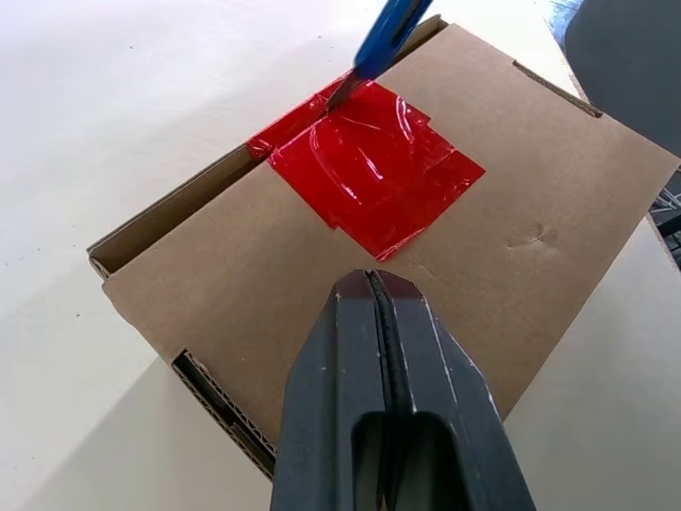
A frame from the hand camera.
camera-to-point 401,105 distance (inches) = 5
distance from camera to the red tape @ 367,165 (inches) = 5
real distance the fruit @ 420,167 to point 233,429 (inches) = can't see any fruit
